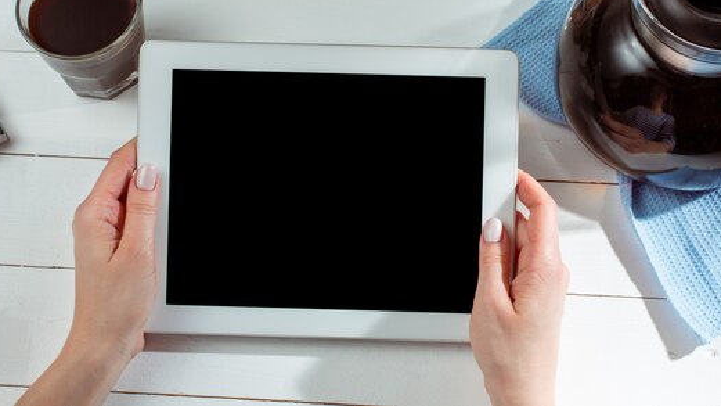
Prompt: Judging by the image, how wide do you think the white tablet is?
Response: 221 millimetres.

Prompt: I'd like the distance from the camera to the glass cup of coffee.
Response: 825 millimetres.

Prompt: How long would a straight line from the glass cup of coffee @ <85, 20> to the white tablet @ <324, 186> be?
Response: 193 millimetres.

